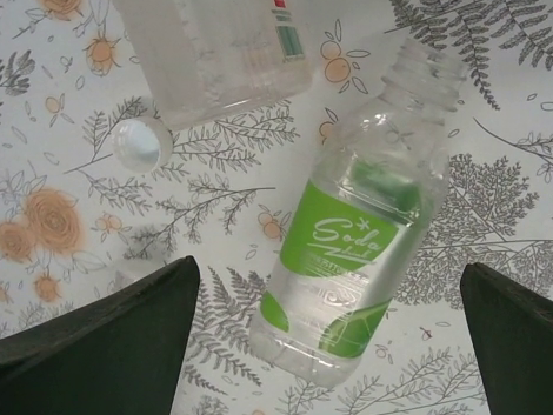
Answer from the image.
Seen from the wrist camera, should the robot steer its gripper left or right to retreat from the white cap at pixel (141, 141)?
Right.

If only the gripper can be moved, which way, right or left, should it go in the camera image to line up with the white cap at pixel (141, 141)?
Left.

